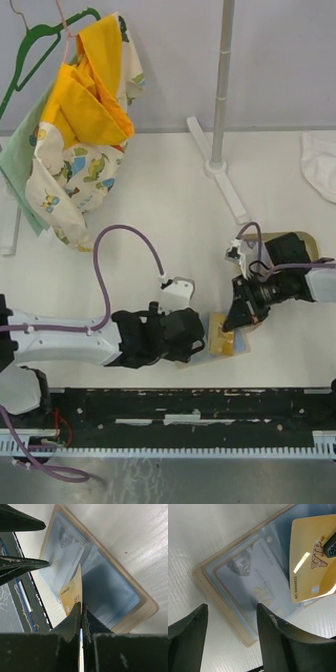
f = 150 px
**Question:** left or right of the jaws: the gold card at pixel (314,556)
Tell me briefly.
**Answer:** Right, no doubt.

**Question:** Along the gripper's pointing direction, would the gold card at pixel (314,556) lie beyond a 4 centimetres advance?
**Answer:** Nope

